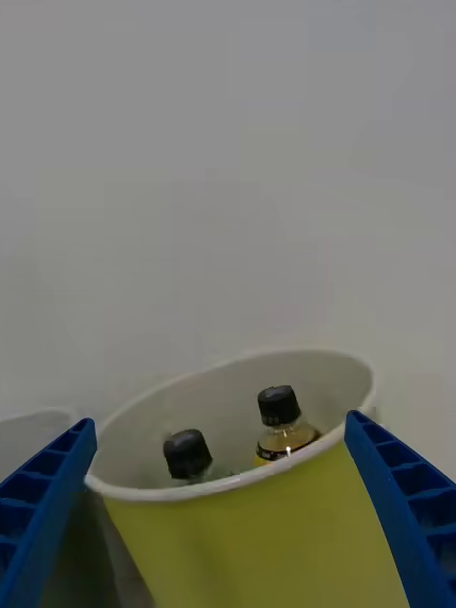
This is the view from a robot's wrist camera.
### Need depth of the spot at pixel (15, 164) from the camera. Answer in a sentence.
From the lens, the spot at pixel (15, 164) is about 38.3 centimetres away.

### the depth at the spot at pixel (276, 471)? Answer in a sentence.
The z-distance from the camera to the spot at pixel (276, 471) is 19.7 centimetres.

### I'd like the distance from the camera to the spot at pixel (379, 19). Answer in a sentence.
The spot at pixel (379, 19) is at a depth of 31.5 centimetres.

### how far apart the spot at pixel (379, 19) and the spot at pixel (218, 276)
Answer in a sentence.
The straight-line distance between the spot at pixel (379, 19) and the spot at pixel (218, 276) is 23.3 centimetres.

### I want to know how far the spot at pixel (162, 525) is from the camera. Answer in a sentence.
The spot at pixel (162, 525) is at a depth of 21.3 centimetres.

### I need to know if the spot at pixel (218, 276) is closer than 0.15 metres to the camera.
No.

